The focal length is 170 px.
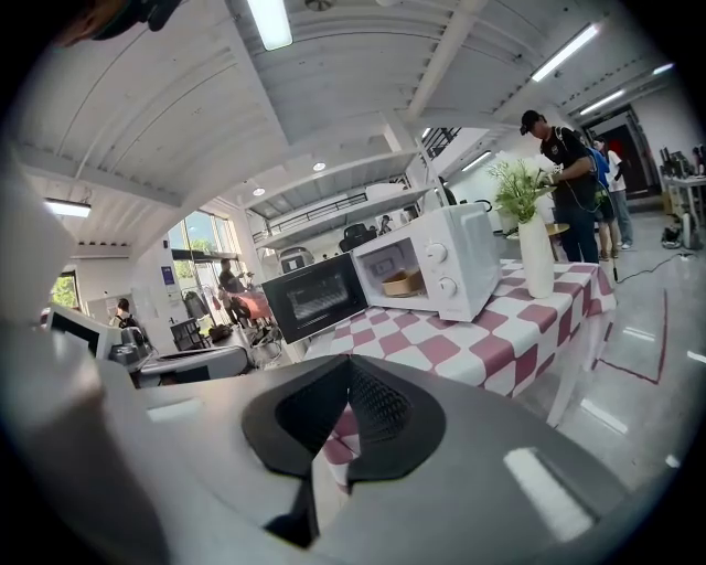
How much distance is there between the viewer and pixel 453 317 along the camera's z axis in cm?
32.7

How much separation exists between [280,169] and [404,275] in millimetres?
5806

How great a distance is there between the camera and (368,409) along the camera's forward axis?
0.252 feet

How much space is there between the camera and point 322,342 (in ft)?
6.338

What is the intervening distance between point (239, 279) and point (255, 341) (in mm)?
1502

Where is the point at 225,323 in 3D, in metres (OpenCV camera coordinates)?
(-3.681, 1.421, 4.075)

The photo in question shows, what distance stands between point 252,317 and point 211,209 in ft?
16.336

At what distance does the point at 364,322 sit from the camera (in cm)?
57.0

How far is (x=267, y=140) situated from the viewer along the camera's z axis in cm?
167.3

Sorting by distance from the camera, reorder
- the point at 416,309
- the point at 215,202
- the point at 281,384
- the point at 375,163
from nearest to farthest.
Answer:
the point at 281,384, the point at 416,309, the point at 375,163, the point at 215,202

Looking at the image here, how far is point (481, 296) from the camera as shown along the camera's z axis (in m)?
0.321

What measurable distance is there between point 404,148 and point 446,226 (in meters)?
2.271

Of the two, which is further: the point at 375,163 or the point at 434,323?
the point at 375,163

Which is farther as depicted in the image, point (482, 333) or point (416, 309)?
point (416, 309)

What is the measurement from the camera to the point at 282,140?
166.8 cm

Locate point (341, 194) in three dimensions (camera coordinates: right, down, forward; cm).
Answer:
(-13.4, -106.2, 206.3)

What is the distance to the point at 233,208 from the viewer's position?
18.059 ft

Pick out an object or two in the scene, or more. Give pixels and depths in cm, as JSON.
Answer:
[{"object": "container", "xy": [400, 284], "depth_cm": 51.7}]
